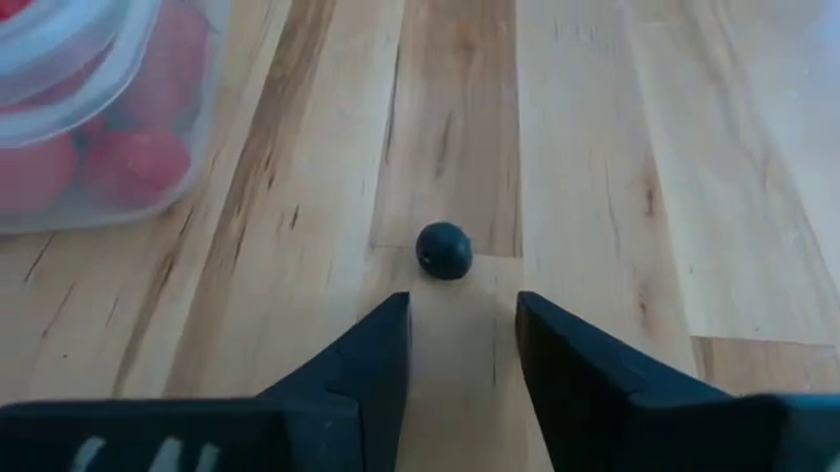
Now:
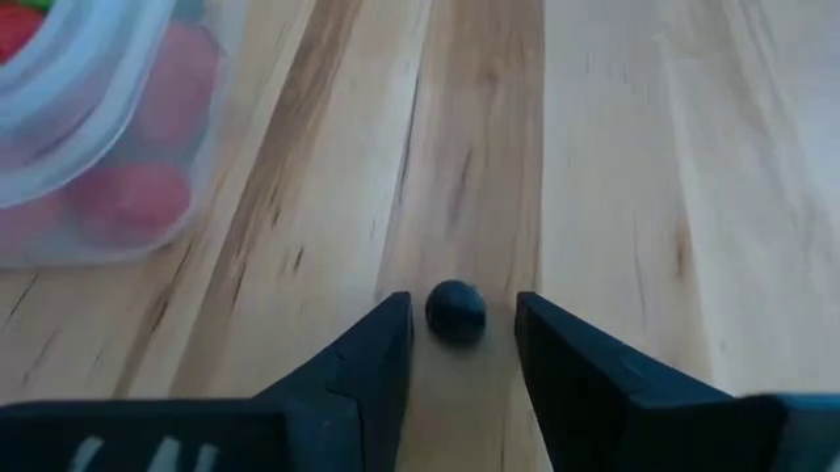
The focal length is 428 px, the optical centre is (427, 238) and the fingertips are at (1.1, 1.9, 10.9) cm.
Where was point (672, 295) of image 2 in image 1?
[644, 232]
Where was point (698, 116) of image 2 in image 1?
[660, 70]
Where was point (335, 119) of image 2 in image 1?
[322, 91]
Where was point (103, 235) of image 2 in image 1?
[108, 197]
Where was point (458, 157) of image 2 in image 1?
[440, 118]
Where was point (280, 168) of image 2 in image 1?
[272, 138]
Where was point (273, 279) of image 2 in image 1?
[272, 238]
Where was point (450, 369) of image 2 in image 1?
[442, 307]
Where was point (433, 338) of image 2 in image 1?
[424, 275]
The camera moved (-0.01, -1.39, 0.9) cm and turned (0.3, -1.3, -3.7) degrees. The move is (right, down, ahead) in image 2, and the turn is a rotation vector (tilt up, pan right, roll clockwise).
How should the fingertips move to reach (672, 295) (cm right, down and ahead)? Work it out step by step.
In image 1: (644, 232)
Lens distortion: small
Corrected for the turn = (644, 232) rotated by (-0.3, 1.3, 3.7) degrees = (656, 249)
Parallax in y = 249 - 295 = -46 px
Pixels from centre = 249 - 238 = 11 px
Depth = (focal length · move down - pixels from centre · move ahead) / parallax = (428 · (-1.39) - 11 · 0.9) / (-46) = (-594.92 - 9.9) / (-46) = -604.82 / (-46) = 13.1 cm
Right of the camera = (x - centre x) · depth / focal length = (672 - 427) · 13.1 / 428 = 7.5 cm
Down from the camera = (y - centre y) · depth / focal length = (295 - 238) · 13.1 / 428 = 1.7 cm
Offset = (right, down, depth) - fingertips = (7.5, 1.7, 13.1) - (1.1, 1.9, 10.9) = (6.4, -0.2, 2.2) cm
Between the fingers? no
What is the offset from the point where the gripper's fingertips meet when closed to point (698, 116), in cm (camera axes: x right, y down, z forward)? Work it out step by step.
In image 1: (660, 70)
Lens distortion: small
Corrected for the turn = (660, 70) rotated by (-0.3, 1.3, 3.7) degrees = (683, 86)
Parallax in y = 86 - 116 = -30 px
Pixels from centre = 86 - 238 = -152 px
Depth = (focal length · move down - pixels from centre · move ahead) / parallax = (428 · (-1.39) - (-152) · 0.9) / (-30) = (-594.92 - (-136.8)) / (-30) = -458.12 / (-30) = 15.3 cm
Right of the camera ≈ 9.8 cm
Down from the camera ≈ -4.5 cm
Offset = (right, down, depth) - fingertips = (9.8, -4.5, 15.3) - (1.1, 1.9, 10.9) = (8.7, -6.4, 4.4) cm
Between the fingers? no
